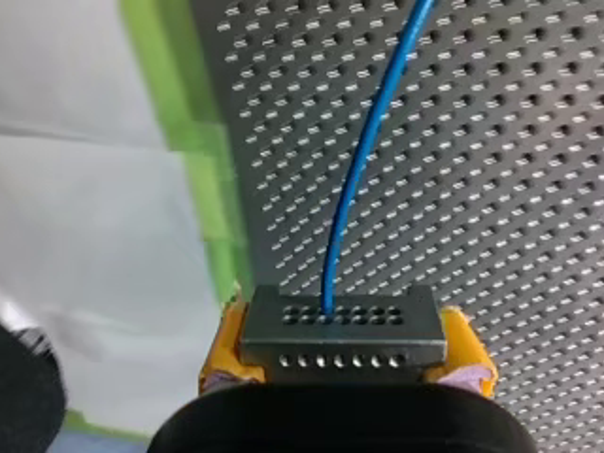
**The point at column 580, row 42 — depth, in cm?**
31.7 centimetres

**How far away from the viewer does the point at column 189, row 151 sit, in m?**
0.443 metres

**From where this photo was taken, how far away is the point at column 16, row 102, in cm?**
46.6 centimetres

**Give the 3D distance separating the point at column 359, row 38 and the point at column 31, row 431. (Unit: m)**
0.626 metres

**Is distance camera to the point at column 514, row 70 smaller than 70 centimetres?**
yes

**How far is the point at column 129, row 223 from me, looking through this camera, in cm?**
52.0 centimetres

